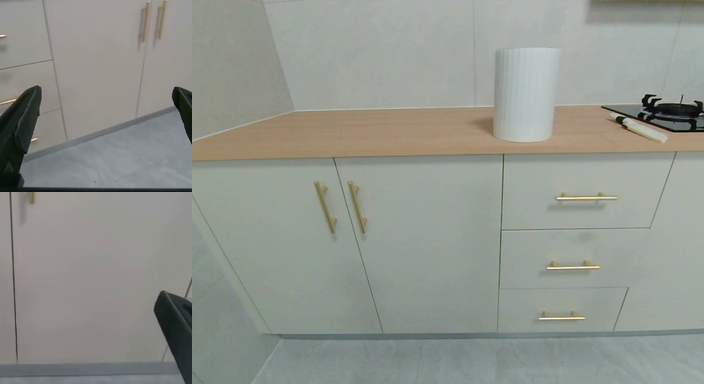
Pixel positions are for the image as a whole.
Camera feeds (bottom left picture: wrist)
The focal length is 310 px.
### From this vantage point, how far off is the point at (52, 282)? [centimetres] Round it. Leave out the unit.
72

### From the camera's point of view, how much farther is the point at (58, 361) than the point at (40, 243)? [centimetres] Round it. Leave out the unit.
22

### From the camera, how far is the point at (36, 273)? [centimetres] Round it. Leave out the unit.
69

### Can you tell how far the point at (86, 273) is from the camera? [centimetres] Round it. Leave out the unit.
72

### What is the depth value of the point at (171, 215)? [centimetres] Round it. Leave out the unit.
69

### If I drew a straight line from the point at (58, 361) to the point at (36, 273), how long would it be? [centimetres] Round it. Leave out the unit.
30

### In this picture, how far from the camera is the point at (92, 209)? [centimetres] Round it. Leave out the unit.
64

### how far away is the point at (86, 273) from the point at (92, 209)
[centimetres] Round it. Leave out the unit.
15

